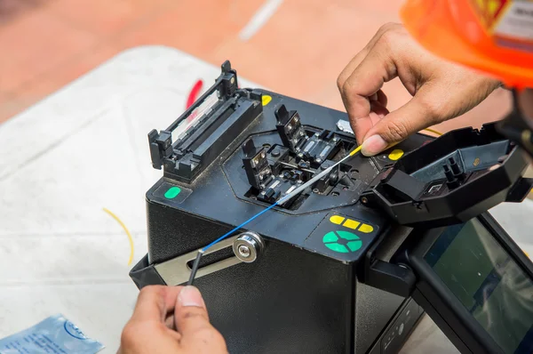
Judging by eye, the hinged black cover near (450, 179) is 76 cm from the camera.
Looking through the camera, the yellow cable on ground near (127, 233) is about 95 cm away.
Between the surface at (379, 240) and the surface at (482, 36), the object deeper in the scene is the surface at (379, 240).
